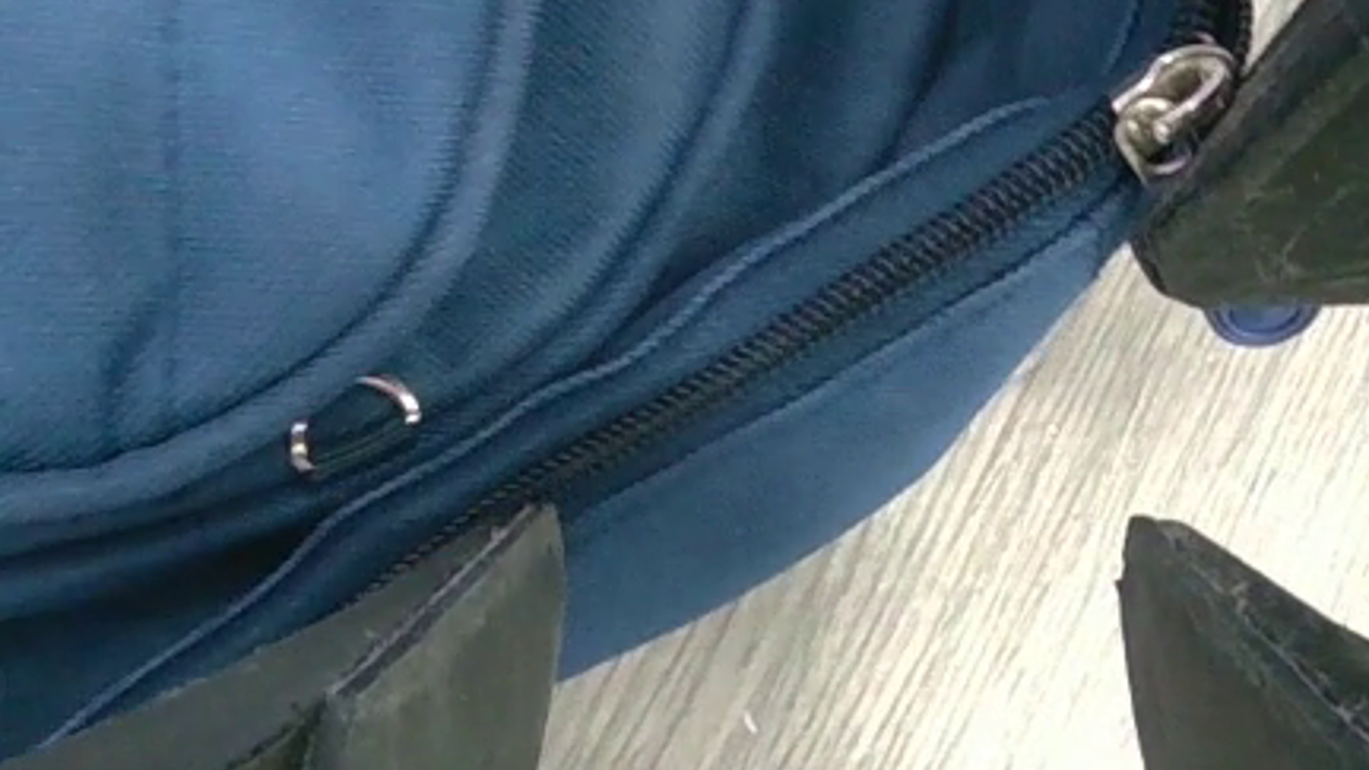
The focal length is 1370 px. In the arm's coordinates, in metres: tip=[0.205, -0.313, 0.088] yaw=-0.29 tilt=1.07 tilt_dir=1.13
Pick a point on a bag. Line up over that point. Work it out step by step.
Bag: pixel (324, 71)
Spot straight below the gripper: (790, 554)
Gap right in the image: about -0.053 m
Gap up in the image: about 0.043 m
Image right, in the arm's axes = (cos(yaw), sin(yaw)) = (cos(-0.29), sin(-0.29)) = (0.958, -0.286)
Image up, in the arm's axes = (-sin(yaw), cos(yaw)) = (0.286, 0.958)
Move = gap right * image right + gap up * image up = -0.053 * (0.958, -0.286) + 0.043 * (0.286, 0.958) = (-0.038, 0.056) m
New position = tip + move = (0.205, -0.313) + (-0.038, 0.056) = (0.167, -0.257) m
Length of the move = sqrt((-0.038)^2 + 0.056^2) = 0.068 m
Lined up already (within 0.02 m)? 0.068 >= 0.02, so no
